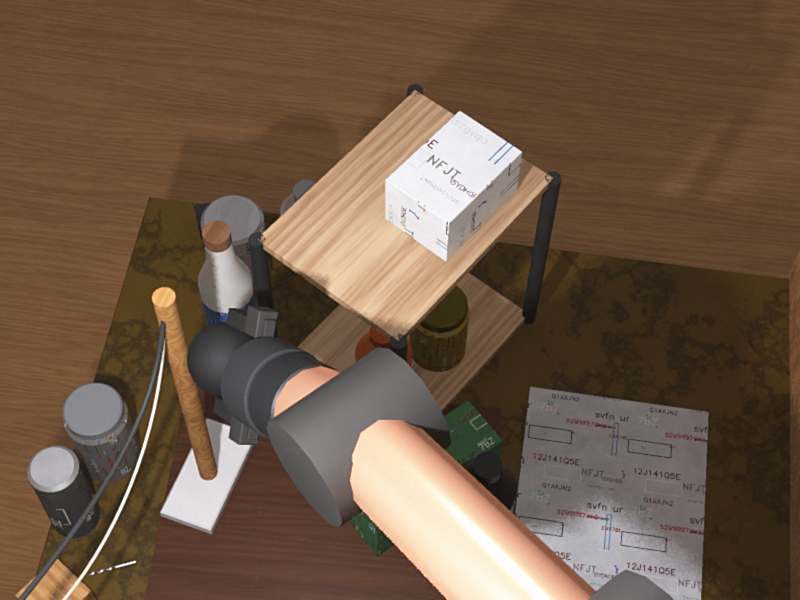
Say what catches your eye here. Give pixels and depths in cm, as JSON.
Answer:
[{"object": "jar", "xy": [442, 334], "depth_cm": 154.3}]

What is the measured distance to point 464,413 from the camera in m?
1.504

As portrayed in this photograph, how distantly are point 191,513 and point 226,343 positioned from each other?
0.378m

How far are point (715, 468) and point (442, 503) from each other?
2.384 feet

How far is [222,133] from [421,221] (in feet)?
4.606

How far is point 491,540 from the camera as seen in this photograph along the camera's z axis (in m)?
0.895

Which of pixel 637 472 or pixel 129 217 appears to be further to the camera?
pixel 129 217

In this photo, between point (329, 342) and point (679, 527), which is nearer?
point (679, 527)

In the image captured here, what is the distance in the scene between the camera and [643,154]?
2.666m

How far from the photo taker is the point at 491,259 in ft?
5.632

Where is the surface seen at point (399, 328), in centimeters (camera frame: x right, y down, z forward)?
(0.0, 2.8, 133.0)

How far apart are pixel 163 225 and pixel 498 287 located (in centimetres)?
43.1

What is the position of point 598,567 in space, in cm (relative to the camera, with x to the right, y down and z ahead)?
(21.8, 29.4, 150.5)

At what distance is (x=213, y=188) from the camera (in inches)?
102.80

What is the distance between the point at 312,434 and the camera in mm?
984

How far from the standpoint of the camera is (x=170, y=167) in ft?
8.648

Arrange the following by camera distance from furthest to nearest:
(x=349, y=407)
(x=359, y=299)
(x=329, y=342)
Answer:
1. (x=329, y=342)
2. (x=359, y=299)
3. (x=349, y=407)

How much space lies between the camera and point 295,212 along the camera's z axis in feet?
4.597
